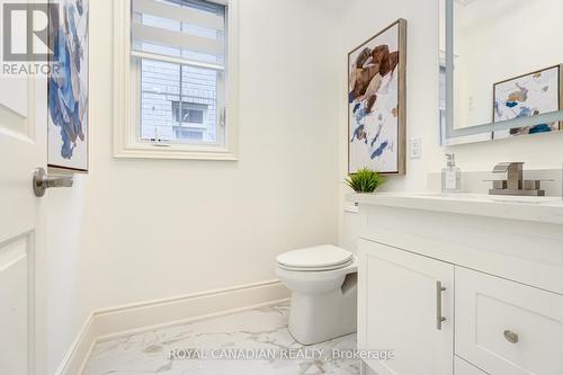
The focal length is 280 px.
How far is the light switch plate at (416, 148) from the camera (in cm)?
153.6
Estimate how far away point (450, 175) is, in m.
1.28
